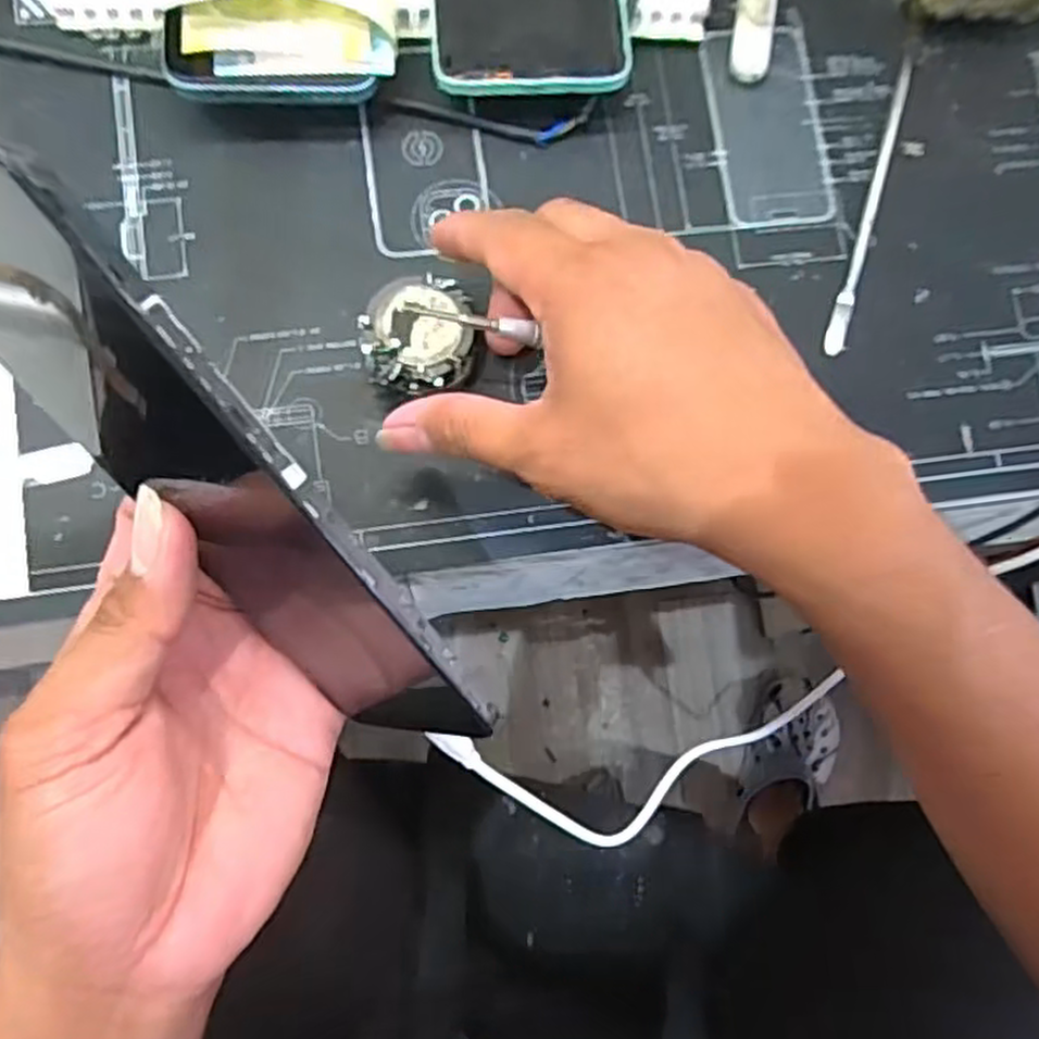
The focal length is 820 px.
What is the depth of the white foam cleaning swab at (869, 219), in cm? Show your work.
Edge pixels: (907, 54), (829, 357)
True size: about 13.0 cm
Size in the image = sqrt((907 - 829)^2 + (357 - 54)^2) = 313 px
Depth = focal length * true size / size in the image = 820 * 13.0 / 313 = 34.1 cm
